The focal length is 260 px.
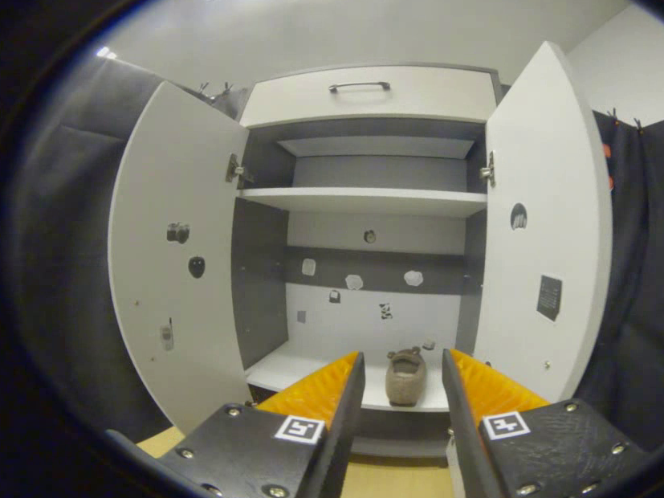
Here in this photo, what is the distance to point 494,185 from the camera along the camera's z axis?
321 millimetres

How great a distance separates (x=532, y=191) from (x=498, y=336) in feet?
0.708

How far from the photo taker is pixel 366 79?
40.8 centimetres

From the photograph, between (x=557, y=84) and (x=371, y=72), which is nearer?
(x=557, y=84)

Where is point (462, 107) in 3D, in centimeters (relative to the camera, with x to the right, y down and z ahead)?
(21.7, -29.5, 35.5)

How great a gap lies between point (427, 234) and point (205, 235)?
529 mm

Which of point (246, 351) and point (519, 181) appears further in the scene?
point (246, 351)

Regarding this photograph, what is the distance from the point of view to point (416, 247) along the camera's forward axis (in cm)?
65.4

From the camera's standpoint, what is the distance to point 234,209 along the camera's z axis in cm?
50.5

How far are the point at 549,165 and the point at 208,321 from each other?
0.556m

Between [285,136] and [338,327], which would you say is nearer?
[285,136]

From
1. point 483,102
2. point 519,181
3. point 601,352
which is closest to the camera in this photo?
point 519,181

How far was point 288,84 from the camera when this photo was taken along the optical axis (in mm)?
459

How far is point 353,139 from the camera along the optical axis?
0.548 meters

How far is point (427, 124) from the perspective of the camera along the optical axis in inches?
16.15

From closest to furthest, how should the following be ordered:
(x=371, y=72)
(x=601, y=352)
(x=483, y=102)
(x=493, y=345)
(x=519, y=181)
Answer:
1. (x=519, y=181)
2. (x=493, y=345)
3. (x=483, y=102)
4. (x=371, y=72)
5. (x=601, y=352)

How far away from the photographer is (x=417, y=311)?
65.2cm

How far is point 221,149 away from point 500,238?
1.631 feet

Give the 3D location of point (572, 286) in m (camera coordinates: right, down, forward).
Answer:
(0.173, 0.033, 0.126)

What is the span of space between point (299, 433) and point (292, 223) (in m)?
0.713

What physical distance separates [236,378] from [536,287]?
1.874 feet

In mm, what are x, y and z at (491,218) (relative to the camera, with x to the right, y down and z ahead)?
(243, -54, 338)

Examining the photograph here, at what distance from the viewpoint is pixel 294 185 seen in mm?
746
